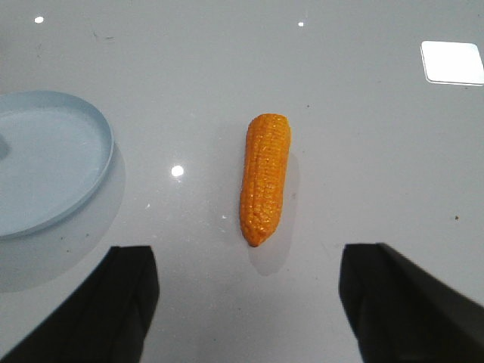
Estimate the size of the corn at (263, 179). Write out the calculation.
Physical size ≈ 12.8 cm
Endpoints: (257, 245), (270, 114)
Size in pixels = √((270 − 257)² + (245 − 114)²) = 132 px
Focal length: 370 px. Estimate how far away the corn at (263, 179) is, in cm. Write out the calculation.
Depth = focal length × physical size ÷ size in pixels = 370 × 12.8 ÷ 132 = 35.9 cm
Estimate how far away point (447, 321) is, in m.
0.074
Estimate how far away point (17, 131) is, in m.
0.417
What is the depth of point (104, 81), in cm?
45.6
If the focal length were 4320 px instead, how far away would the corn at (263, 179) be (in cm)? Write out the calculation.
Depth = focal length × physical size ÷ size in pixels = 4320 × 12.8 ÷ 132 = 418.9 cm
